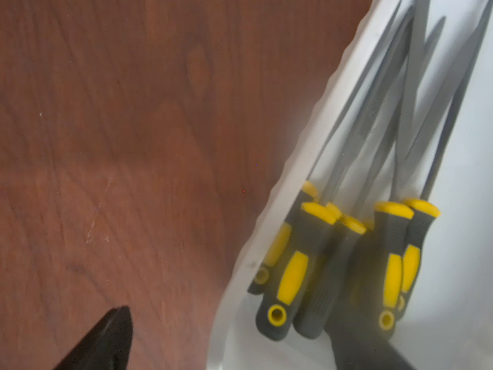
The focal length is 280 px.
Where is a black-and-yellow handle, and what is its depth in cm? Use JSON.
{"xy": [285, 287], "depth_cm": 14.0}
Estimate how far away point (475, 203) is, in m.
0.17
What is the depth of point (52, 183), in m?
0.16
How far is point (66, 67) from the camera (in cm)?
16.1
